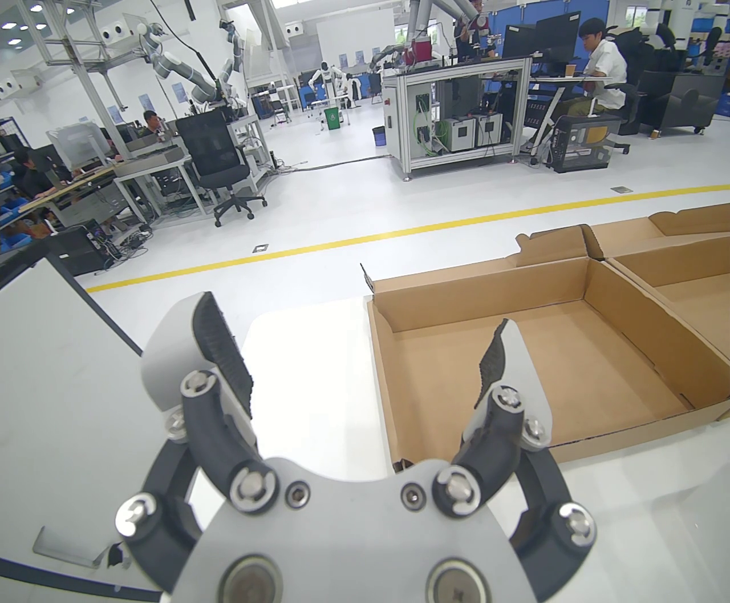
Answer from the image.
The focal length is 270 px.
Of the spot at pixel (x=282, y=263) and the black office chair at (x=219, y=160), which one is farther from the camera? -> the black office chair at (x=219, y=160)
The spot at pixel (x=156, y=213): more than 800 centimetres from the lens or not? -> no
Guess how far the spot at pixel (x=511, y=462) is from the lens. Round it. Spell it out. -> seven centimetres
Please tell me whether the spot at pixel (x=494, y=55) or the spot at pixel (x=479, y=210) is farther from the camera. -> the spot at pixel (x=494, y=55)
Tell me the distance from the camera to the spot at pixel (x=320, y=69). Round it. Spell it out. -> five hundred fifty-four centimetres
